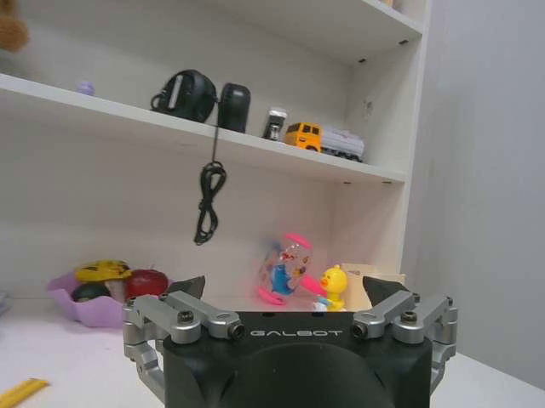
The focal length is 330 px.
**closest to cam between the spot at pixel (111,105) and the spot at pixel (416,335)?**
spot at pixel (416,335)

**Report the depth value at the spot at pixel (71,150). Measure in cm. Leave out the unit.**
64.2

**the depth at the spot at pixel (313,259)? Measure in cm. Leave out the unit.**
93.6

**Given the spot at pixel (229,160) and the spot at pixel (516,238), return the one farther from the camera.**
spot at pixel (516,238)

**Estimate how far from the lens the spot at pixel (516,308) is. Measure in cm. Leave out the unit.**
87.8

